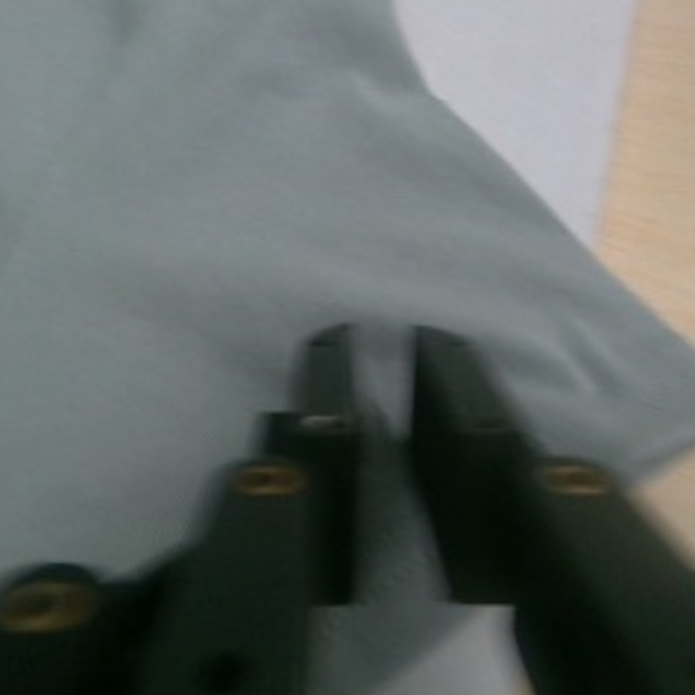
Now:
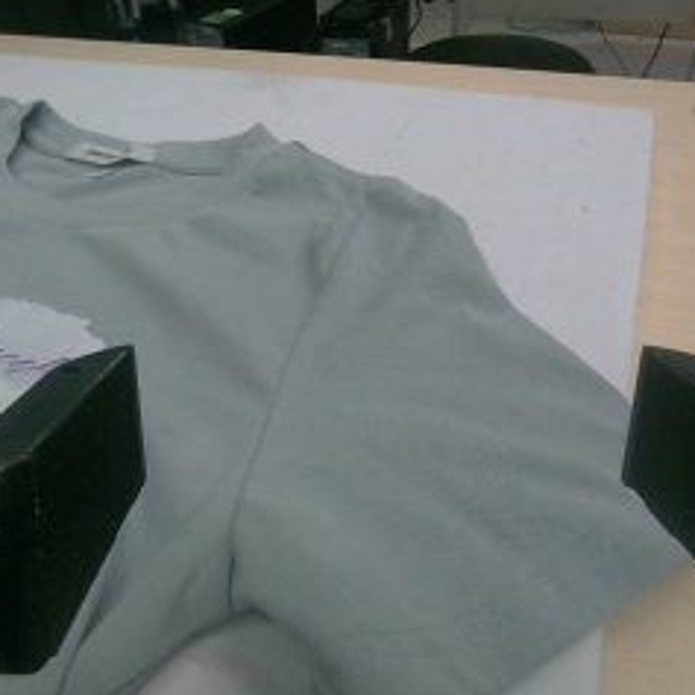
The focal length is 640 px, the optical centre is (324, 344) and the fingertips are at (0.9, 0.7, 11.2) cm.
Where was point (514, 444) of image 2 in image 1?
[407, 304]
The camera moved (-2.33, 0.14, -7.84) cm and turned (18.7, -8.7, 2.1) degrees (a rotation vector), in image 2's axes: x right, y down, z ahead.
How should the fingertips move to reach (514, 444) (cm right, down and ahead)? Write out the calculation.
In image 1: (407, 304)
Lens distortion: small
With the camera's turn undone = (407, 304) rotated by (-18.7, 8.7, -2.1) degrees = (516, 514)
Parallax in y = 514 − 444 = 70 px
Pixels from centre = 514 − 344 = 170 px
Depth = (focal length × move down − pixels from centre × move ahead) / parallax = (640 × 0.14 − 170 × (-7.84)) / 70 = (89.6 − (-1332.8)) / 70 = 1422.4 / 70 = 20.3 cm
Right of the camera = (x − centre x) × depth / focal length = (514 − 324) × 20.3 / 640 = 6.0 cm
Down from the camera = (y − centre y) × depth / focal length = (444 − 344) × 20.3 / 640 = 3.2 cm
From the fingertips = (right, down, depth) − fingertips = (6.0, 3.2, 20.3) − (0.9, 0.7, 11.2) = (5.1, 2.5, 9.1) cm
If I closed now, would that point be between the fingertips? no
